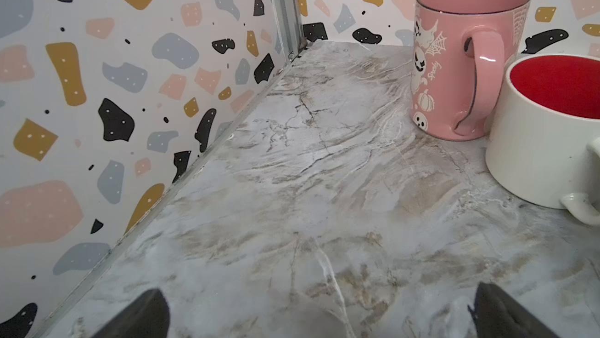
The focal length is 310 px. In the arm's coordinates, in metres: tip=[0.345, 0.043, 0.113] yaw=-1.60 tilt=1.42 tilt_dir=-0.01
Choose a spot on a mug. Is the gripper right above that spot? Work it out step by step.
Mug: pixel (470, 23)
Going straight down, the gripper lands: below the image
Error right in the image: about 0.109 m
Error up in the image: about 0.174 m
Image right, in the arm's axes = (cos(yaw), sin(yaw)) = (cos(-1.60), sin(-1.60)) = (-0.029, -1.000)
Image up, in the arm's axes = (-sin(yaw), cos(yaw)) = (1.000, -0.029)
Move = error right * image right + error up * image up = 0.109 * (-0.029, -1.000) + 0.174 * (1.000, -0.029) = (0.171, -0.114) m
New position = tip + move = (0.345, 0.043) + (0.171, -0.114) = (0.516, -0.071) m
Length of the move = sqrt(0.171^2 + (-0.114)^2) = 0.206 m
Lined up (within 0.02 m)? 0.206 >= 0.02, so no
